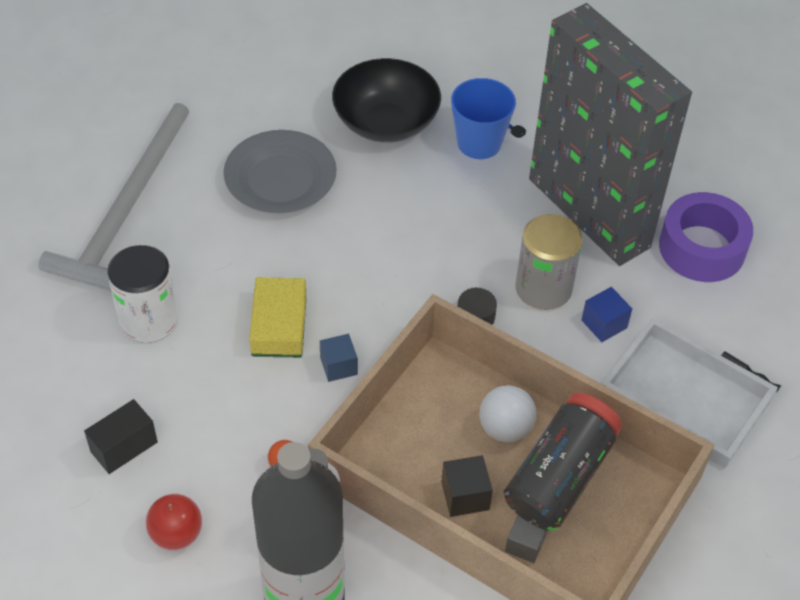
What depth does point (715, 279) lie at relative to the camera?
1.788 meters

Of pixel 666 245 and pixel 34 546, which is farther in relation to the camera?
pixel 666 245

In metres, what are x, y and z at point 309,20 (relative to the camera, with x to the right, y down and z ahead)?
(-0.137, -0.423, 2.080)

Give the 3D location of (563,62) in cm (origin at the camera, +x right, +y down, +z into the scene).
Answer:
(20.1, -29.2, 168.8)

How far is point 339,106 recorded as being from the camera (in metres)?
1.930

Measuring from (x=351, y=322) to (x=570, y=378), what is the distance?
0.298m

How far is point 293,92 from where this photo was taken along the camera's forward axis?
198.6 centimetres

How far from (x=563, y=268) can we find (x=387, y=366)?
0.832 feet

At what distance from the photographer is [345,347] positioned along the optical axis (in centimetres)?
167.0

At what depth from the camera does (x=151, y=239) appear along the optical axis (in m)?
1.814

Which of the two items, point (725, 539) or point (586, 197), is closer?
point (725, 539)

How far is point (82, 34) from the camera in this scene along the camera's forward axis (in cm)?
205.0

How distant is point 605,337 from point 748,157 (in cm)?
39.6

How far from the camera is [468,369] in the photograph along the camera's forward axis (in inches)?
66.80

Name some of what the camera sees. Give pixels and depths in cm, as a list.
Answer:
- cap (479, 303): 172.6 cm
- jar (563, 461): 148.6 cm

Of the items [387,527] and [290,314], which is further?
[290,314]

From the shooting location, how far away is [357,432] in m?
1.638

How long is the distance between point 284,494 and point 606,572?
0.442 meters
